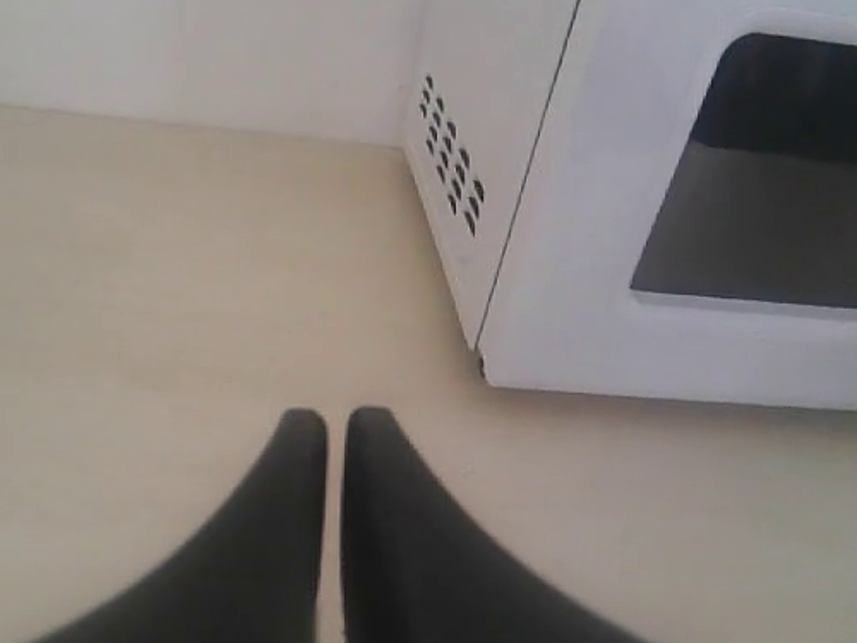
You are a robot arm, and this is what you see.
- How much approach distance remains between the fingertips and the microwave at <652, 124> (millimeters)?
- 217 millimeters
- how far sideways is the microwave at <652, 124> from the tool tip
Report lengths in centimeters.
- 11.3 centimeters to the right
